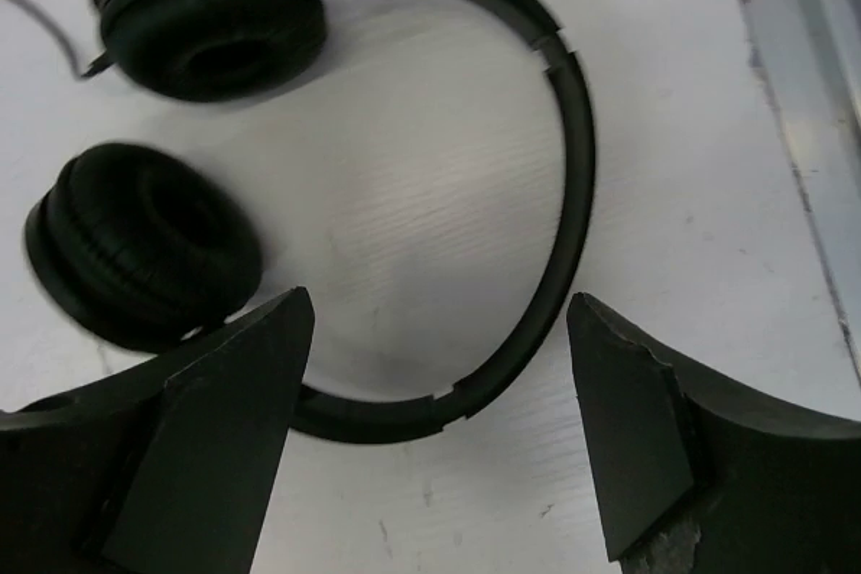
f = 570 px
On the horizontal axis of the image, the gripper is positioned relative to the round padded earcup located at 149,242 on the right.
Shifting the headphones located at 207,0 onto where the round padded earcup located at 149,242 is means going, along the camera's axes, 0.021 meters to the left, 0.068 meters down and 0.009 meters forward.
